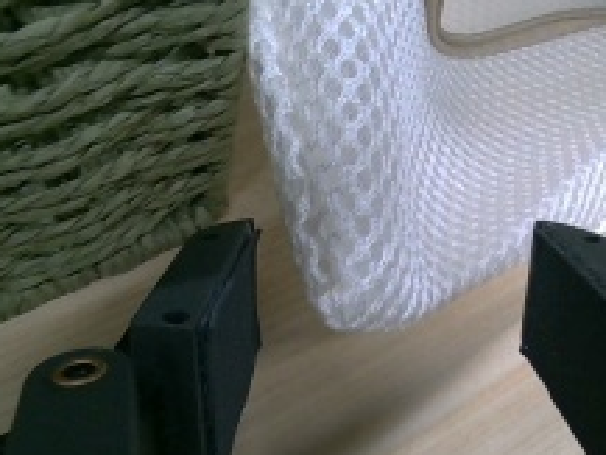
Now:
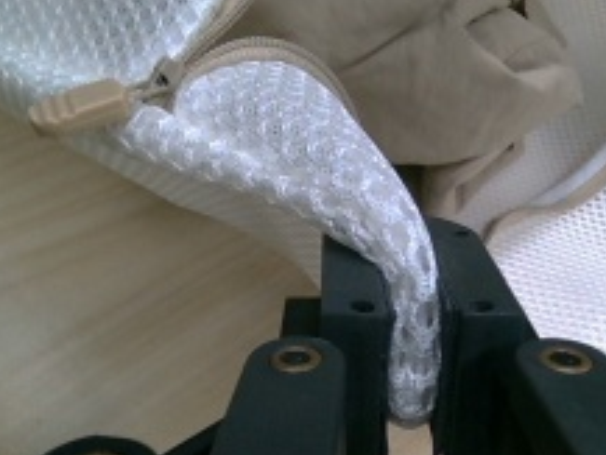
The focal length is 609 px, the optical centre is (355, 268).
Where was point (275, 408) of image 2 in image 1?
on the gripper
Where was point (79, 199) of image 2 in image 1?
out of view
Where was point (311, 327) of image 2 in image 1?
on the gripper
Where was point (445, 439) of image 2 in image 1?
on the gripper
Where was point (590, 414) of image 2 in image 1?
on the gripper
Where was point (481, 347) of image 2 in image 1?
on the gripper
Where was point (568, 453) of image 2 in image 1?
on the gripper
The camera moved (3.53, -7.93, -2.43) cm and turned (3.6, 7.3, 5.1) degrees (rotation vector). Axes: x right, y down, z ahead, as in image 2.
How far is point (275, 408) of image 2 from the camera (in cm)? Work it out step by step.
Match in image 1: it moves with the camera, so can't triangulate
Depth: about 6.6 cm
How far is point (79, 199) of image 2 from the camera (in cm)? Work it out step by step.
Match in image 1: out of view, so can't triangulate
Depth: about 21.6 cm
